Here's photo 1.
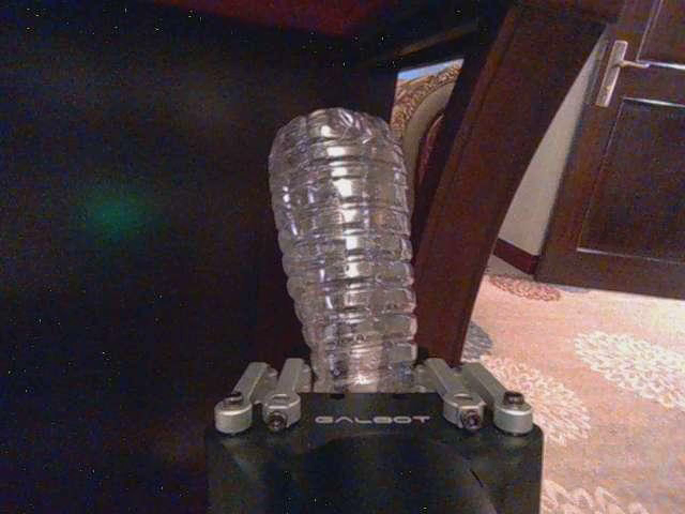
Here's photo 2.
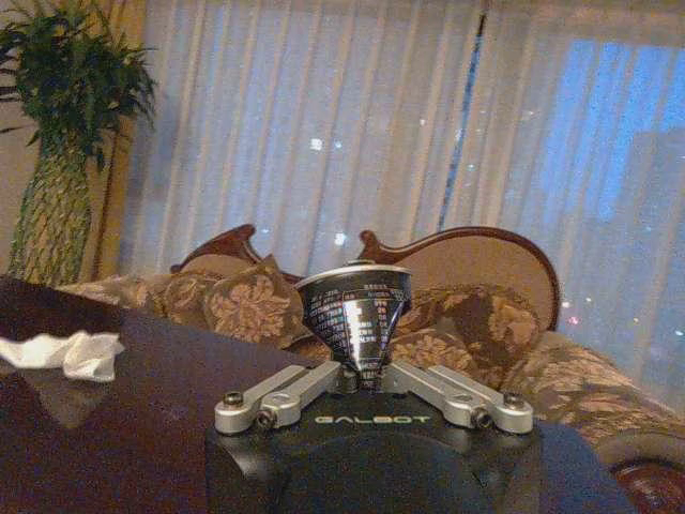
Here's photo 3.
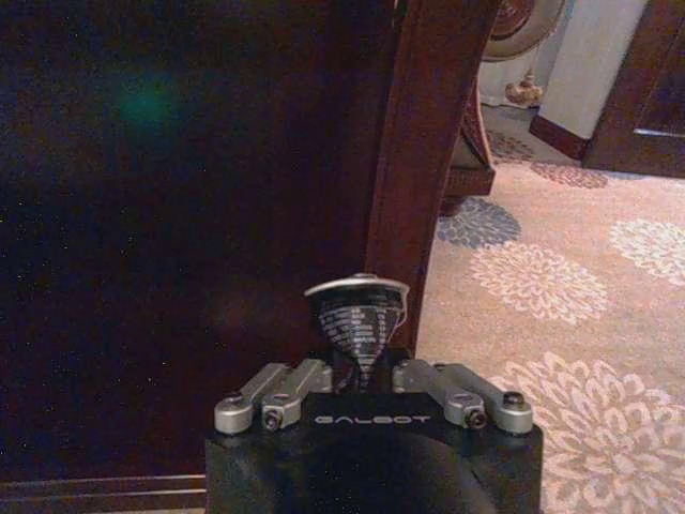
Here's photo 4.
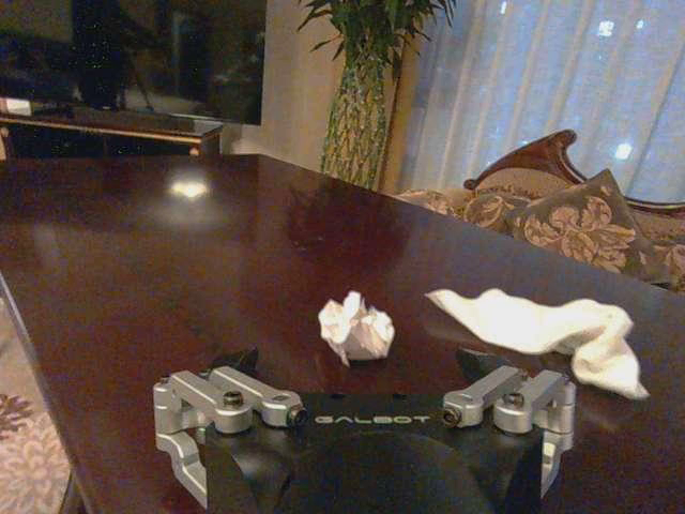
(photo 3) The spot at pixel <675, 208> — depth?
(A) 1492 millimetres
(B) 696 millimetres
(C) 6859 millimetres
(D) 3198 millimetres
(A) 1492 millimetres
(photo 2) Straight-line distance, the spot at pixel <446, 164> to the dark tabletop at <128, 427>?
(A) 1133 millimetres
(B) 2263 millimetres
(B) 2263 millimetres
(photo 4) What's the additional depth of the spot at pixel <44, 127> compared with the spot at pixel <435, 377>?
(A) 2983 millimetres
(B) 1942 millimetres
(B) 1942 millimetres
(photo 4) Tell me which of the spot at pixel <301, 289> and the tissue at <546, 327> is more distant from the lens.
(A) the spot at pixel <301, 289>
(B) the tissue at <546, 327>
(A) the spot at pixel <301, 289>
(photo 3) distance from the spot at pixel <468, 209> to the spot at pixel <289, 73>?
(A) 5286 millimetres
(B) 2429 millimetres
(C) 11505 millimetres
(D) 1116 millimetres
(D) 1116 millimetres
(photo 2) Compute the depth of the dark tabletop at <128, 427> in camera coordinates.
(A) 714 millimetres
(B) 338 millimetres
(B) 338 millimetres
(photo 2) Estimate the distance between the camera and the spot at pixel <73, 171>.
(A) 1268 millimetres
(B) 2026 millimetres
(B) 2026 millimetres
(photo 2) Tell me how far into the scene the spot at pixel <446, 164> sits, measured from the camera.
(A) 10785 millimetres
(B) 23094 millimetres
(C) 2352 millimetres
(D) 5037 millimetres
(C) 2352 millimetres
